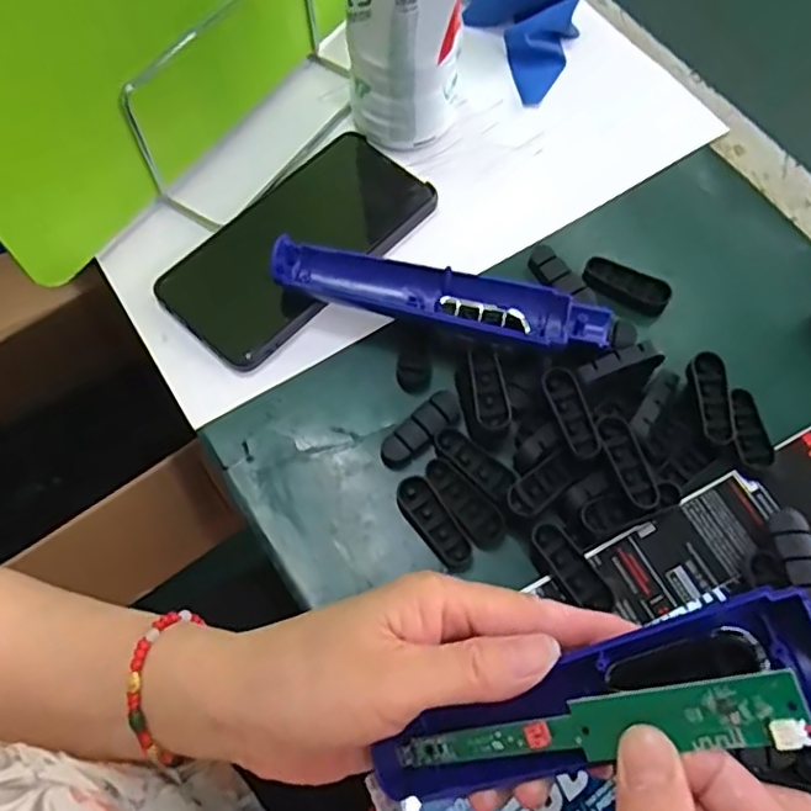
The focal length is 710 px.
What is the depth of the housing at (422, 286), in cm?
36.5
